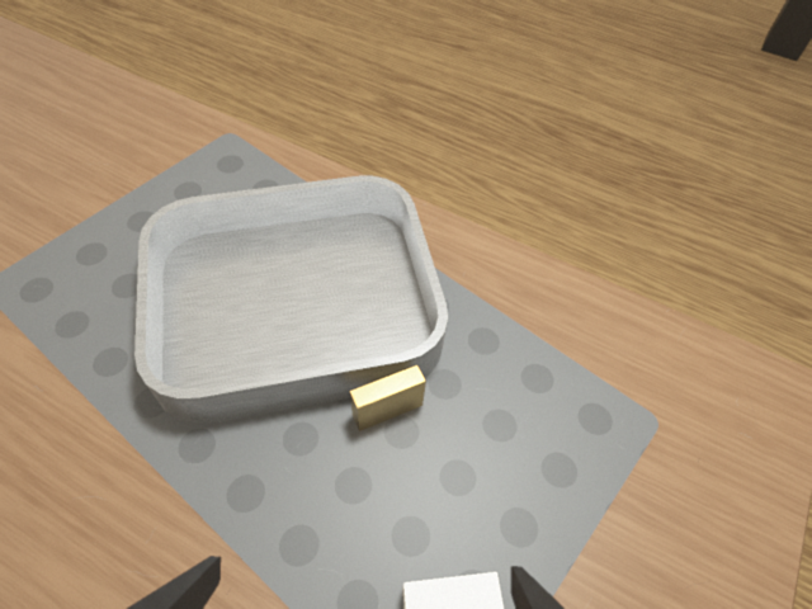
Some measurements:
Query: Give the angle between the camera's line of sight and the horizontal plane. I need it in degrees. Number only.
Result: 55
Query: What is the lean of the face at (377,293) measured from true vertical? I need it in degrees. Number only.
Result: 90
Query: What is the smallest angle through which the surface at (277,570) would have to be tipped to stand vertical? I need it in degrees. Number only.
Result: 90
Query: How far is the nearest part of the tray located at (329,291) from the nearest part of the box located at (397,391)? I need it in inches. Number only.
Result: 0.2
